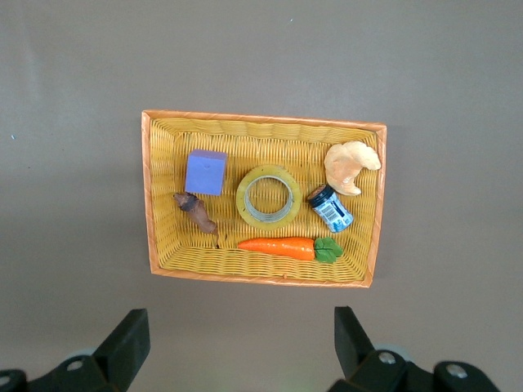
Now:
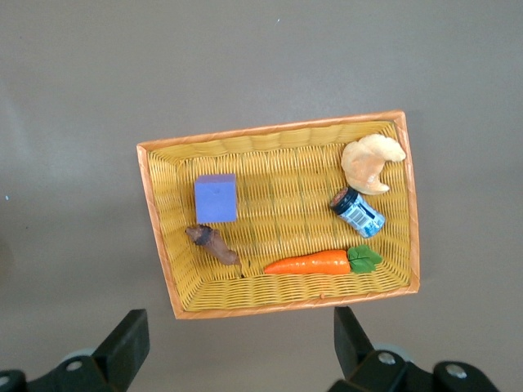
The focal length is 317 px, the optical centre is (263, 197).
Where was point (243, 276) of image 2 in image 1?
[218, 247]
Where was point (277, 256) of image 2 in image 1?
[252, 235]
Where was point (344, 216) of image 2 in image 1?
[317, 210]
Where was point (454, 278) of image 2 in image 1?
[405, 281]
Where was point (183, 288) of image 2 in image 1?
[162, 248]
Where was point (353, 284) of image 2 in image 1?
[314, 271]
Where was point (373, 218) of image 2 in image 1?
[343, 216]
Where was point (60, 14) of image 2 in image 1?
out of view
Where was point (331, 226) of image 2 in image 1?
[305, 216]
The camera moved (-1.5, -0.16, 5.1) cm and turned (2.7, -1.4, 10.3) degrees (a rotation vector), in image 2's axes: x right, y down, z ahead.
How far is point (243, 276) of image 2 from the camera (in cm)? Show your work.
In image 1: (218, 247)
Lens distortion: small
Corrected for the turn = (218, 247) rotated by (-2.7, 1.4, -10.3) degrees = (237, 269)
Parallax in y = 269 − 276 = -7 px, too small to triangulate
Depth by eye ≈ 55.2 cm
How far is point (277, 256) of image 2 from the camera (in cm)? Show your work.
In image 1: (252, 235)
Lens distortion: small
Corrected for the turn = (252, 235) rotated by (-2.7, 1.4, -10.3) degrees = (268, 251)
Parallax in x = 268 − 277 = -9 px, too small to triangulate
Depth by eye ≈ 54.6 cm
